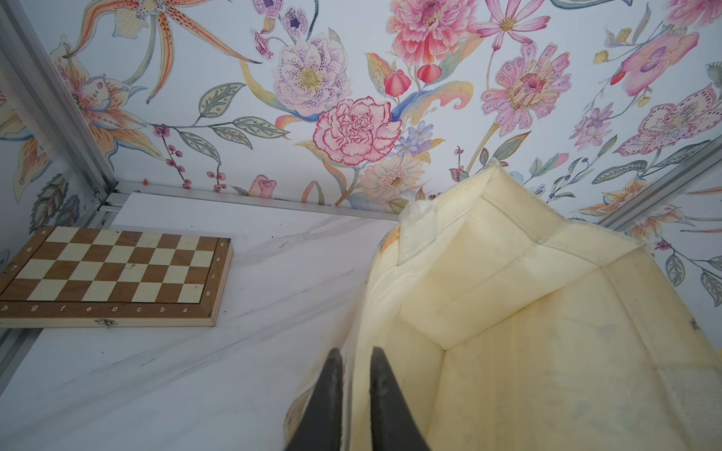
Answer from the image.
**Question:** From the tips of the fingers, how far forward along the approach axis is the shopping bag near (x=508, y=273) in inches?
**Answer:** Close to 5.1 inches.

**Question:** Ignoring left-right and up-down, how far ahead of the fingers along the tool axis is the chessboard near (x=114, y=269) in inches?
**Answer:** Something like 8.2 inches.

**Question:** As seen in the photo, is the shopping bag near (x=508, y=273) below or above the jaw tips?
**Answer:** In the photo, the shopping bag near (x=508, y=273) is above the jaw tips.

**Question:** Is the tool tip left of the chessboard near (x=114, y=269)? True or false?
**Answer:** False

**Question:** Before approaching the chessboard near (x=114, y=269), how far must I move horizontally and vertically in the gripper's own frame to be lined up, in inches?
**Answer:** Shift 12.7 inches left and 4.7 inches down.

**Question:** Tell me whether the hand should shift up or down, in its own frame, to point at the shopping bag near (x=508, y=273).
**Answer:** Move the gripper down.

